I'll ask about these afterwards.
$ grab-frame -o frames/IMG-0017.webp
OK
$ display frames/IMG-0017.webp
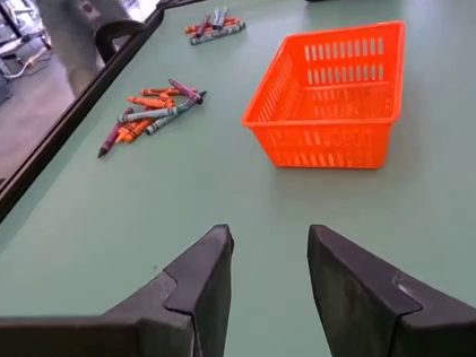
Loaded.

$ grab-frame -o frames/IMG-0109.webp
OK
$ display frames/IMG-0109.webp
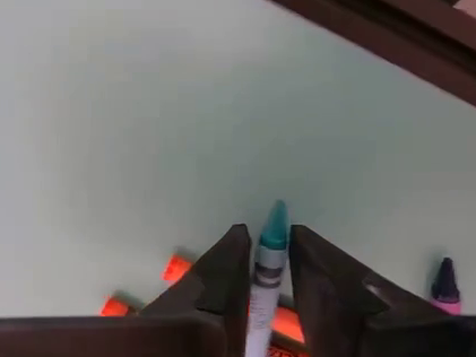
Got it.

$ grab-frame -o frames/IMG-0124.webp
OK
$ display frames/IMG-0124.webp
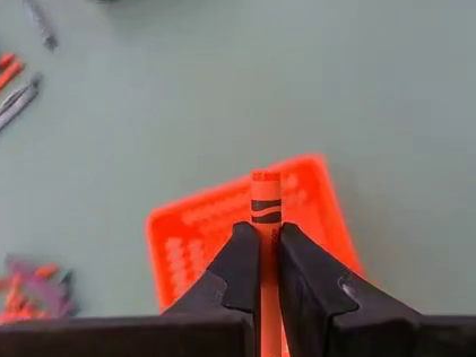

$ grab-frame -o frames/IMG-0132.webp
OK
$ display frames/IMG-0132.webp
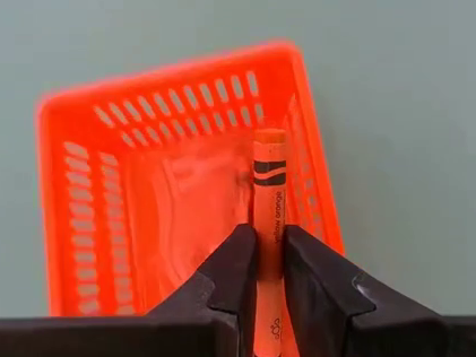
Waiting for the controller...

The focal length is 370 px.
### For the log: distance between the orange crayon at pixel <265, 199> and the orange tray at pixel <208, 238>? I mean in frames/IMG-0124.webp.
around 16.8 cm

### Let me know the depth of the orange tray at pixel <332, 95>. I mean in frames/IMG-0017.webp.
around 37.8 cm

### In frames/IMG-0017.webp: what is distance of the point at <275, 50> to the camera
around 50.2 cm

